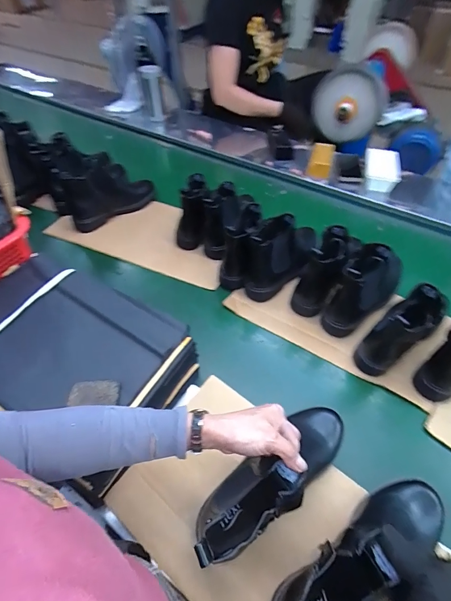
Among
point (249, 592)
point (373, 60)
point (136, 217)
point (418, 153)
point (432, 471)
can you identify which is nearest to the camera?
point (249, 592)

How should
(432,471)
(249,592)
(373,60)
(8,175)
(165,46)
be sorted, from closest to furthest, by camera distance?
(249,592) → (432,471) → (8,175) → (373,60) → (165,46)

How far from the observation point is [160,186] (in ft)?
5.046

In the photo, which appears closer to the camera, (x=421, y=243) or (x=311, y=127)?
(x=421, y=243)

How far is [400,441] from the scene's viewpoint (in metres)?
0.565

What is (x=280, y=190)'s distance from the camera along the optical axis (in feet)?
3.387

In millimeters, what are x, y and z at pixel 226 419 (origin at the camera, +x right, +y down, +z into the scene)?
(1, 131, 354)

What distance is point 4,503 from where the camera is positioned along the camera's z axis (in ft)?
0.629

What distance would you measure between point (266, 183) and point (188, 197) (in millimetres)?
408

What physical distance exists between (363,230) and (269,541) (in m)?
0.825

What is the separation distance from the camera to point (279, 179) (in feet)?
3.491

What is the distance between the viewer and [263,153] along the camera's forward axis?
1463 mm

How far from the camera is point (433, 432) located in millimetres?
553

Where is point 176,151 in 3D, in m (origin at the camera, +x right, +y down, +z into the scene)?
(-0.195, -0.593, 1.278)

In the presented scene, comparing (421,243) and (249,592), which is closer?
(249,592)

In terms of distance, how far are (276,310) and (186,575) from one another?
48.6cm

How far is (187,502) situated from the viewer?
460mm

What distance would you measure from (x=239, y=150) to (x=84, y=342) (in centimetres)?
115.3

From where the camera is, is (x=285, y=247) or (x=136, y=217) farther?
(x=136, y=217)

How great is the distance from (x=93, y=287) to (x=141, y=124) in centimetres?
108.1

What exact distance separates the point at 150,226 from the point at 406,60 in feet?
7.591

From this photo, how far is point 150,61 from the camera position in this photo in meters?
1.301

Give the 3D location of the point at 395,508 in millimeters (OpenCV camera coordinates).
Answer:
(214, 262, 404)
